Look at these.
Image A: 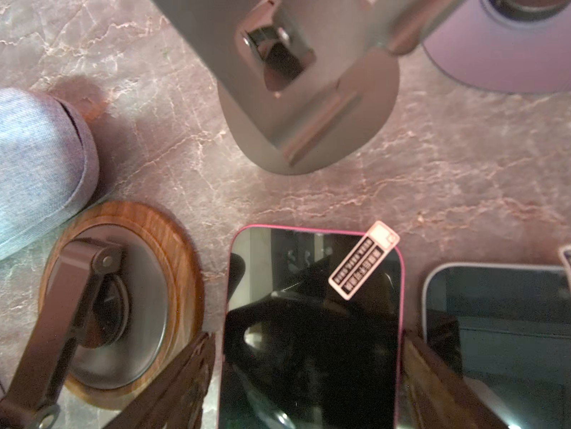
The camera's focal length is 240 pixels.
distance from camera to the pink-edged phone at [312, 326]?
about 10.0cm
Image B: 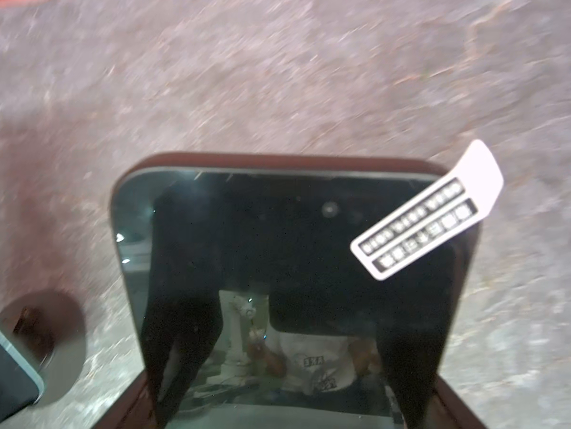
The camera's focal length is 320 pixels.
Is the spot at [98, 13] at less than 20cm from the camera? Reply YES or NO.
NO
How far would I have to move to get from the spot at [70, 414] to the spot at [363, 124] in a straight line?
about 32.2cm
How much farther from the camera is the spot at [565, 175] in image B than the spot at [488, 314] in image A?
19.4cm
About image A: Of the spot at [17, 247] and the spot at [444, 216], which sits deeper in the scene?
the spot at [17, 247]
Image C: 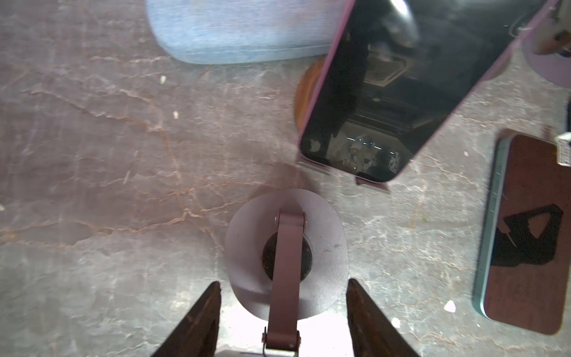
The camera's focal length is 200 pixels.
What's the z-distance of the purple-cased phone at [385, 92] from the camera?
about 10.2cm
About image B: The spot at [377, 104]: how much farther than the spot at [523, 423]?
about 6.1cm
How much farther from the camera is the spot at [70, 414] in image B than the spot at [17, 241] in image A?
11.1cm
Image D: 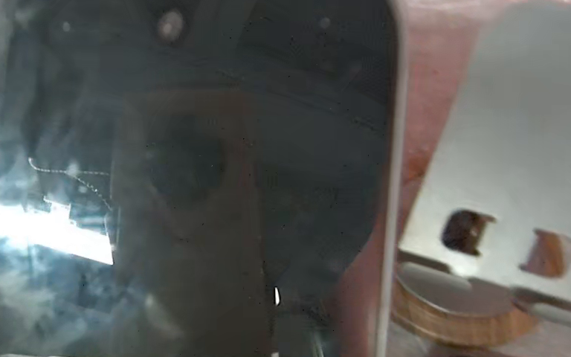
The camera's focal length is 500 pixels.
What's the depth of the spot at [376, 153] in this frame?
about 6.8cm
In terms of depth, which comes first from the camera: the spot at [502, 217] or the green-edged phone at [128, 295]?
the green-edged phone at [128, 295]
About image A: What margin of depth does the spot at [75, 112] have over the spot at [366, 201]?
about 2.5cm
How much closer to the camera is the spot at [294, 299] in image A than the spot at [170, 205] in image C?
5.1cm
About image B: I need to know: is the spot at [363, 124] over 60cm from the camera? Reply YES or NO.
NO
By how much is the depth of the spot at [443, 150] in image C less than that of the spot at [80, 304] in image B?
9.0cm
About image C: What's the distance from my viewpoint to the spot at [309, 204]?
about 13.8cm
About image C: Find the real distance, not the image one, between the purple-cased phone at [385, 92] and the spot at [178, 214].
about 15.7cm
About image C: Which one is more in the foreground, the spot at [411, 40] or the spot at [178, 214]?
the spot at [411, 40]
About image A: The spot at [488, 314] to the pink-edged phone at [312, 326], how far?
about 6.4cm
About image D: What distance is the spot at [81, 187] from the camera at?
about 6.3cm
